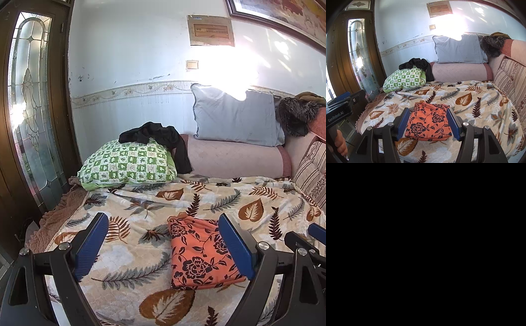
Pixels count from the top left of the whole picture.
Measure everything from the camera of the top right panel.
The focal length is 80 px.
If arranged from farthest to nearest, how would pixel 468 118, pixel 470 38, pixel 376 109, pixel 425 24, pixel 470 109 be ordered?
pixel 425 24, pixel 470 38, pixel 376 109, pixel 470 109, pixel 468 118

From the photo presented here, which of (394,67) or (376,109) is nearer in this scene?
(376,109)

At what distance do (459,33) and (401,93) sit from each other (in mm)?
1000

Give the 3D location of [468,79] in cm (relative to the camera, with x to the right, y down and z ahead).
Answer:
(43.7, -9.0, 71.8)

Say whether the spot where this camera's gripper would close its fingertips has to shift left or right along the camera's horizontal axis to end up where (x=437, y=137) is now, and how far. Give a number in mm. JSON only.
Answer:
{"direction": "right", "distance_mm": 46}

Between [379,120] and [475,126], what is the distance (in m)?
0.656

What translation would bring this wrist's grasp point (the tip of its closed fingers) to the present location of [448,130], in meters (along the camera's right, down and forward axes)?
(0.093, 0.155, 0.172)

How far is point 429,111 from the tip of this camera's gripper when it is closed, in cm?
34.0

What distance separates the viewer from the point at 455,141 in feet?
0.940

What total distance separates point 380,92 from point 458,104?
889 millimetres

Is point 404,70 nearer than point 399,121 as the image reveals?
No

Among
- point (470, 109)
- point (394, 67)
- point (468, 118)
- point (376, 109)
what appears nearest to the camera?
point (468, 118)

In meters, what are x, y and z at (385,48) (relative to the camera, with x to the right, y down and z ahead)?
(-0.757, -0.719, 1.118)

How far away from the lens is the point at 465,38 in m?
0.682

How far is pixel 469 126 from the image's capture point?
0.231 feet

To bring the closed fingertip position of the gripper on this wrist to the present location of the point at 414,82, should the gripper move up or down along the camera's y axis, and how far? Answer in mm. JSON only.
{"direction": "up", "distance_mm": 96}

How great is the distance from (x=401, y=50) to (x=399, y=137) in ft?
4.153

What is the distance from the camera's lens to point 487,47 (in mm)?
619

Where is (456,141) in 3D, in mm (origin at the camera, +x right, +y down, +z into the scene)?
(143, 257, 284)

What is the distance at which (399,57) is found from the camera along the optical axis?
114.8cm

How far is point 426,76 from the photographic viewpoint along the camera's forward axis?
85.5cm

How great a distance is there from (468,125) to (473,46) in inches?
37.29

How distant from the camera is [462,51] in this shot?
747 millimetres

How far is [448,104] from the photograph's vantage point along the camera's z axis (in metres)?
0.549

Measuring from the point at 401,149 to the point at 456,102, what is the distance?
489 mm

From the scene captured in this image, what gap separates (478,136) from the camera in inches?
2.39

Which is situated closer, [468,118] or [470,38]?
[468,118]
